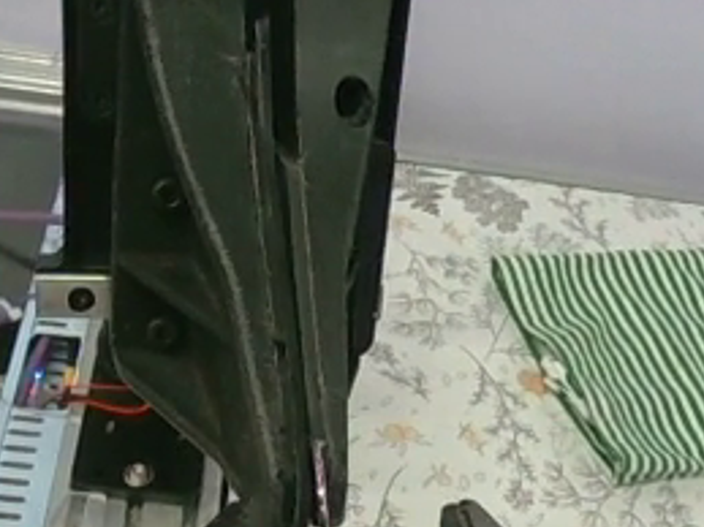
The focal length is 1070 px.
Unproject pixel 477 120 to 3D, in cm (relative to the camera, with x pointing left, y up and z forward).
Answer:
(-10.2, 11.4, 89.0)

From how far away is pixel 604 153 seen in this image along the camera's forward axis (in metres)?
0.910

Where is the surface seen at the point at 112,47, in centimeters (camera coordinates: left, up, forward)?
(4.8, 4.2, 21.9)

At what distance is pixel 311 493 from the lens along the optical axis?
17.2 cm

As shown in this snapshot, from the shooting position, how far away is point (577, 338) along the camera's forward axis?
707 millimetres

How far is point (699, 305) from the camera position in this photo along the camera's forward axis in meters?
0.751

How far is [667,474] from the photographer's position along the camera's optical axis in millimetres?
635

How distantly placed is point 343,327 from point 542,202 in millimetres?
656

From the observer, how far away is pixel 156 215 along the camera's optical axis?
22.2 cm

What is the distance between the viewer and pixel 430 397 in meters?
0.657

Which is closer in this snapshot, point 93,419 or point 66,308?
point 66,308

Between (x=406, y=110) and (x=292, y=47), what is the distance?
2.247 ft

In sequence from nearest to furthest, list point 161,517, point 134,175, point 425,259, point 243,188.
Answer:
1. point 243,188
2. point 134,175
3. point 161,517
4. point 425,259

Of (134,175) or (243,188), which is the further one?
(134,175)

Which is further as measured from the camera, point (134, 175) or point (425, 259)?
point (425, 259)

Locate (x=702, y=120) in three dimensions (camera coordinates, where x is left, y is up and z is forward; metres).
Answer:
(-0.287, 0.115, 0.887)

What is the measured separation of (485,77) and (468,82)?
0.014 metres

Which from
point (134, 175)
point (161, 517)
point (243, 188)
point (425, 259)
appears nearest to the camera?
point (243, 188)

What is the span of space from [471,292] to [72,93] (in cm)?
52.9

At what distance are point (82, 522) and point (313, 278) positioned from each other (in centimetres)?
41.0

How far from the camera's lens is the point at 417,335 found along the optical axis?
0.695m

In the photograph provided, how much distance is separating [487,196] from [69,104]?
0.609m

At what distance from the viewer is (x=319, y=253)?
0.191 metres
